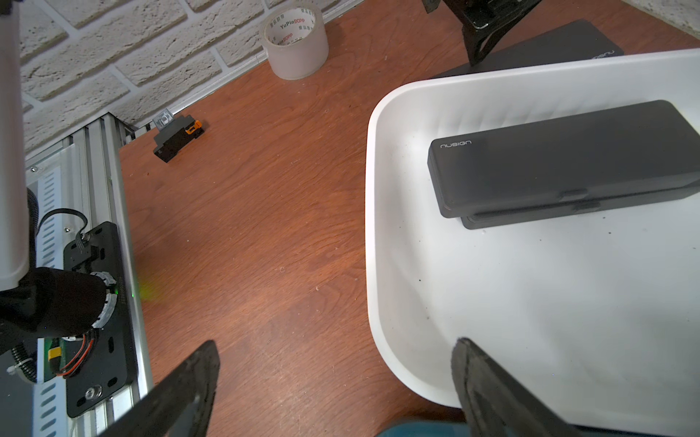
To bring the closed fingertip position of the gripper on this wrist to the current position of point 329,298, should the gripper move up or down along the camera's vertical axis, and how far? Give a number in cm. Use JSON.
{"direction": "down", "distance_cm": 3.1}

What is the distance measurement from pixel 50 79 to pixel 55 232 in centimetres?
21.2

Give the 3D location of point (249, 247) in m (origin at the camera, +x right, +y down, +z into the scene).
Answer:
(-0.106, 0.036, 0.293)

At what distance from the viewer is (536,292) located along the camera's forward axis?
21.6 centimetres

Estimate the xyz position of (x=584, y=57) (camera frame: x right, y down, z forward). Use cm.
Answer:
(27.9, -16.5, 27.6)

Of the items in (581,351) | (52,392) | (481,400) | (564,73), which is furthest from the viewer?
(52,392)

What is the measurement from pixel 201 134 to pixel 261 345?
0.298 metres

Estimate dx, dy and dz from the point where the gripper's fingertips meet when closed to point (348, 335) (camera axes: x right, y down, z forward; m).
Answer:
(0.009, 0.059, 0.144)

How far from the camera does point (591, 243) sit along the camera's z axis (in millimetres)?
221

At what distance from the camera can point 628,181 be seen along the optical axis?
196 millimetres

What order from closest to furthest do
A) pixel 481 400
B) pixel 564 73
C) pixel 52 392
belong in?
pixel 481 400 < pixel 564 73 < pixel 52 392

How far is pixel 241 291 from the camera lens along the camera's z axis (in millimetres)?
275

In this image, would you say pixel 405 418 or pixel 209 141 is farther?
pixel 209 141

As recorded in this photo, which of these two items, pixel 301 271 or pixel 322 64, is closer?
pixel 301 271

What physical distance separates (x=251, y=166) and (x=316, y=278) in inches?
6.76

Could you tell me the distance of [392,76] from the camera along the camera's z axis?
34.6 centimetres

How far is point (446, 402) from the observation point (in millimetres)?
146

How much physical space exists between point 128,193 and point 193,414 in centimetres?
39.1

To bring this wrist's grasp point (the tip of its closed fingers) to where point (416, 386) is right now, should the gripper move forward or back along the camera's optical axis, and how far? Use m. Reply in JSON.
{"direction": "forward", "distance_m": 0.057}

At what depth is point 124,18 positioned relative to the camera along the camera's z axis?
0.352m

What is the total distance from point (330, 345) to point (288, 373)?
48mm

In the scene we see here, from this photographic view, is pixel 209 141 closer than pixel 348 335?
No

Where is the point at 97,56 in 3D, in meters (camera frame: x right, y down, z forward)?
(-0.361, -0.222, 0.367)

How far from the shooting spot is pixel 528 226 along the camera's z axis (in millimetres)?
236

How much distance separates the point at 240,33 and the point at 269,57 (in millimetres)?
123

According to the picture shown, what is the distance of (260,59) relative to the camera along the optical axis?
17.50 inches

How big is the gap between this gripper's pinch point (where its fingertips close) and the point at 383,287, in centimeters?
11.3
